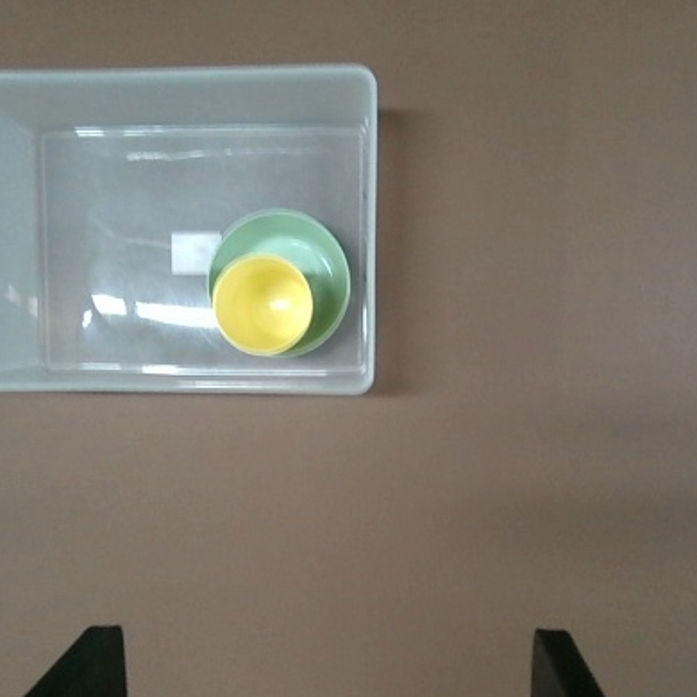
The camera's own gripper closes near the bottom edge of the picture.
Give me the side offset to the small yellow plastic cup at (x=261, y=295), measured from the fingertips. Roughly is fine.
Answer:
left by 0.08 metres
how much further does the gripper need to advance to be level with the small yellow plastic cup at (x=261, y=295)
Roughly is fine.
Answer:
~0.39 metres
I'd like to know the vertical offset, gripper frame, from my fingers' line to the small yellow plastic cup at (x=261, y=295). Roughly is fine.
Answer:
up by 0.12 metres
